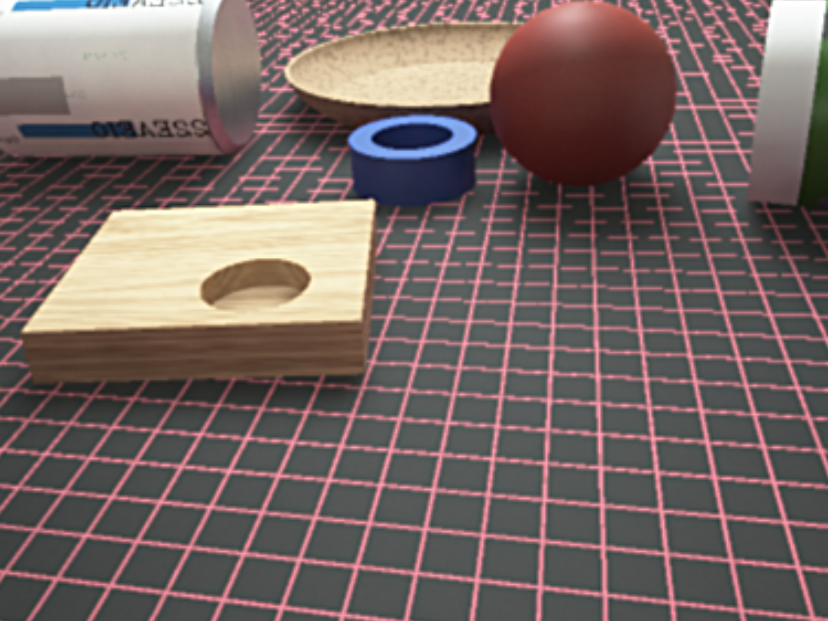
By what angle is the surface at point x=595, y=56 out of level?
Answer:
roughly 51°
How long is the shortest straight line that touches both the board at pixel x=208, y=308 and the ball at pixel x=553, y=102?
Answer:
roughly 6 cm
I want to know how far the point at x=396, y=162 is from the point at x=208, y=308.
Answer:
roughly 11 cm
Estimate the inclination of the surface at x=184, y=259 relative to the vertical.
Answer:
roughly 90°
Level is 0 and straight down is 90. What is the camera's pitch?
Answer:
roughly 30°
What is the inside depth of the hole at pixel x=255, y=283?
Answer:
roughly 1 cm
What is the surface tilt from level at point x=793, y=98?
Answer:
roughly 70°
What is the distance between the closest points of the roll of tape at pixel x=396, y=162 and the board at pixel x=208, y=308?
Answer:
roughly 3 cm
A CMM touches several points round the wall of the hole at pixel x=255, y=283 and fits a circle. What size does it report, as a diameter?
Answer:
roughly 3 cm
